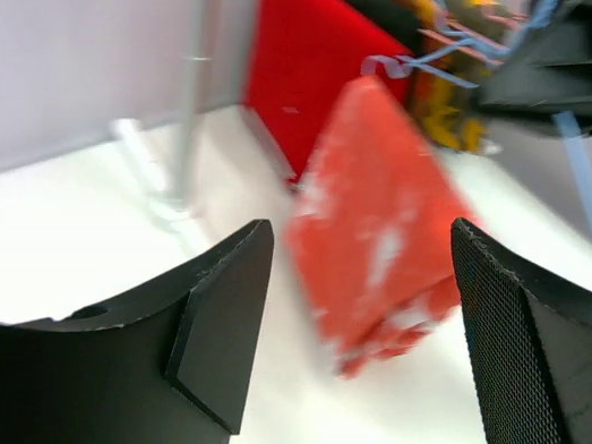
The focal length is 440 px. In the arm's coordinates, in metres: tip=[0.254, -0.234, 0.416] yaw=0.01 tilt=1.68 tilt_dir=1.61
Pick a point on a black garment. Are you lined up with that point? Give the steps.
Black garment: pixel (396, 19)
Spot straight below the gripper: below the picture
Error right in the picture ≈ 0.065 m
Error up in the picture ≈ 0.421 m
Picture right, in the arm's axes = (cos(yaw), sin(yaw)) = (cos(0.01), sin(0.01)) = (1.000, 0.010)
Picture up, in the arm's axes = (-sin(yaw), cos(yaw)) = (-0.010, 1.000)
Move = error right × picture right + error up × picture up = 0.065 × (1.000, 0.010) + 0.421 × (-0.010, 1.000) = (0.061, 0.422) m
New position = tip + move = (0.254, -0.234) + (0.061, 0.422) = (0.315, 0.188) m
Length of the move = √(0.061² + 0.422²) = 0.426 m
Lined up (within 0.02 m)? 0.426 ≥ 0.02, so no
